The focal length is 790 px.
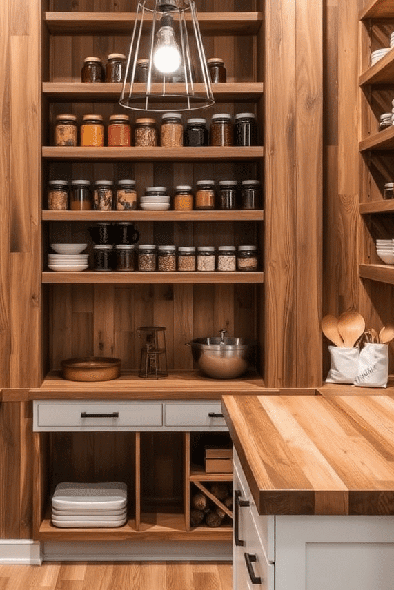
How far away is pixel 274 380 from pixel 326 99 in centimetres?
131

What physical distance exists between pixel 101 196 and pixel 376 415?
1592 mm

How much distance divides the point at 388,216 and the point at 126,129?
1250 mm

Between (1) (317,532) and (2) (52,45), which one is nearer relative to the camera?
(1) (317,532)

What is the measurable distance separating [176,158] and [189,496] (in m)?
1.47

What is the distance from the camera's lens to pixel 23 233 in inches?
135

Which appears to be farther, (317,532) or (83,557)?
(83,557)

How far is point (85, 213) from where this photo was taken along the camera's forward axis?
3.45 meters

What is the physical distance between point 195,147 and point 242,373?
3.40ft

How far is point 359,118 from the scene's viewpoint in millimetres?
3611

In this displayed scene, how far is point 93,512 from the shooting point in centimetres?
345

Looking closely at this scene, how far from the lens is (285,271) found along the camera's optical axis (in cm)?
350

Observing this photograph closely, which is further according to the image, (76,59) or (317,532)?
(76,59)

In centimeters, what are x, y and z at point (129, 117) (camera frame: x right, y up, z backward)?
(-32, 84, -368)

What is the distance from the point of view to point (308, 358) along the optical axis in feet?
11.5

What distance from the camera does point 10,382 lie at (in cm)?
345

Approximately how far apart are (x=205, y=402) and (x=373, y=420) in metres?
1.09

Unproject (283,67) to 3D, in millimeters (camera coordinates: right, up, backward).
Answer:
(377, 996, -3431)

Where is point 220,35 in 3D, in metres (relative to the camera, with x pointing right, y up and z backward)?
(0.11, 1.26, -3.77)

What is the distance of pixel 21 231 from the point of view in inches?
135

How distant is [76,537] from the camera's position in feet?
11.2
